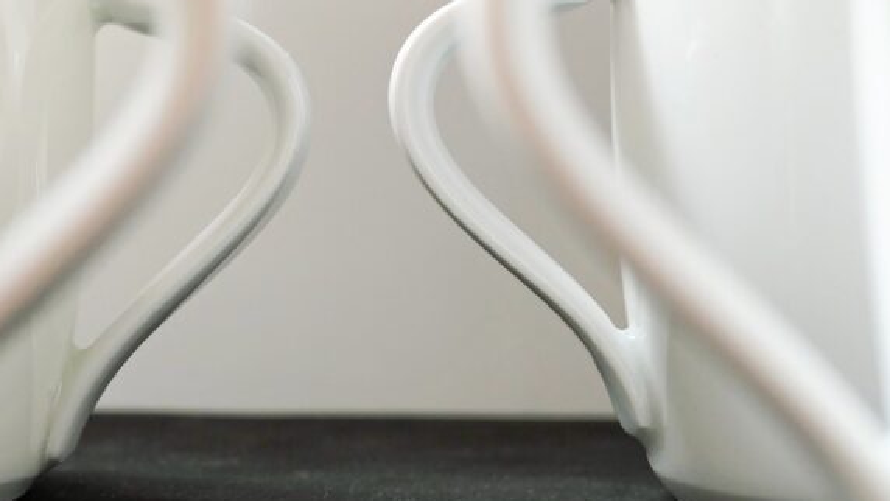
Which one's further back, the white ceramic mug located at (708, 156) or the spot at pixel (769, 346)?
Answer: white ceramic mug located at (708, 156)
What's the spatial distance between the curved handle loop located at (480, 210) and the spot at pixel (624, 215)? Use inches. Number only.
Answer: 3.7
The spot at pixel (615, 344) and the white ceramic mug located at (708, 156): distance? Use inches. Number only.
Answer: 1.3
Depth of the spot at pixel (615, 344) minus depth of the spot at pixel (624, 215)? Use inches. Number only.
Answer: 3.5
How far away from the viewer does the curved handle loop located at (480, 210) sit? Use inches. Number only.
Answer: 10.1
